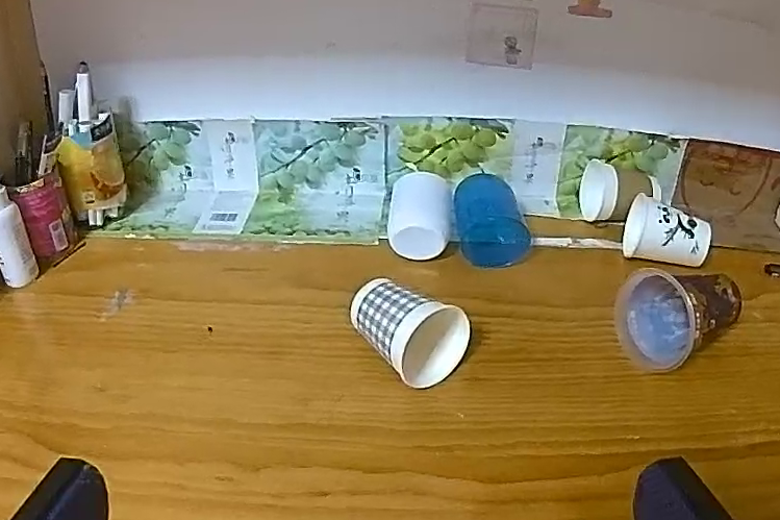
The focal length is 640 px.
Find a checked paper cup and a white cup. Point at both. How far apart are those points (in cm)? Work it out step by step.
Checked paper cup: at (410, 331), depth ≈ 48.2 cm
White cup: at (421, 213), depth ≈ 63.5 cm
Gap across the image ≈ 10.8 cm
Depth gap = 63.5 - 48.2 = 15.3 cm
Distance = sqrt(gap across the image^2 + depth gap^2) = sqrt(10.8^2 + 15.3^2) = 18.7 cm
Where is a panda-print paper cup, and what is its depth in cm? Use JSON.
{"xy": [663, 229], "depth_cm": 60.9}
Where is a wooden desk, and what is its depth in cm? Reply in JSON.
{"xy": [257, 503], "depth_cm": 42.3}
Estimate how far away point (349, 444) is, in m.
0.465
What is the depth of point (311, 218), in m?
0.718
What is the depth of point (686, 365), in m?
0.521
